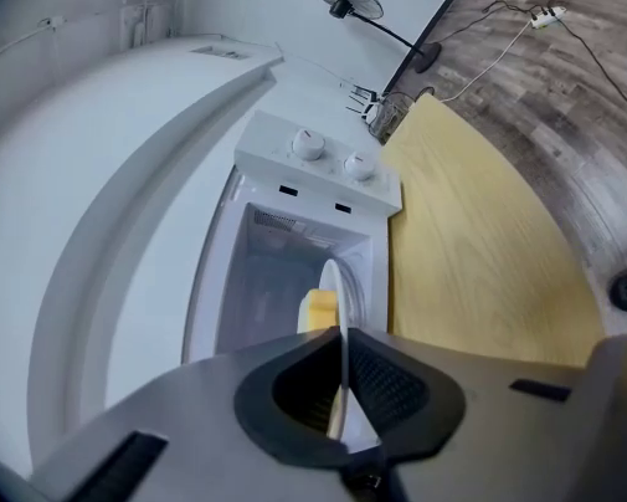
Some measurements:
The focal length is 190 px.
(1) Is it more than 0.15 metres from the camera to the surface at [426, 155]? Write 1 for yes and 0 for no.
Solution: 1
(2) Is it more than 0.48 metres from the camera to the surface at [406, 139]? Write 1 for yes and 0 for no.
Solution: 0
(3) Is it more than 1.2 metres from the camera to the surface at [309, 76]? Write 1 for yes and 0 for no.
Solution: 1
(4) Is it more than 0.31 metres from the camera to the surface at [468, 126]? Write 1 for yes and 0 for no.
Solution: 0
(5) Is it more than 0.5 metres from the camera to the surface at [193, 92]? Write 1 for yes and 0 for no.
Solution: 1
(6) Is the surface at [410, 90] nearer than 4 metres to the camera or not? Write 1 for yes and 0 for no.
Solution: 1
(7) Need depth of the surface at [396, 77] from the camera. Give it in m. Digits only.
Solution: 1.71
